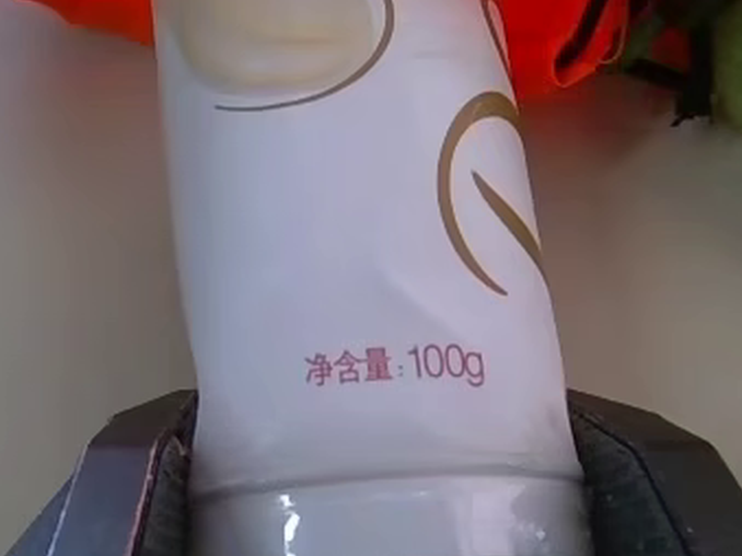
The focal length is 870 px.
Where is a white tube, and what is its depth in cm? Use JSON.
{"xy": [388, 471], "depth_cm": 7.7}
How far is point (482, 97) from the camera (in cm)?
10.0
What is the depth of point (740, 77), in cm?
12.5
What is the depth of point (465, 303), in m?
0.086
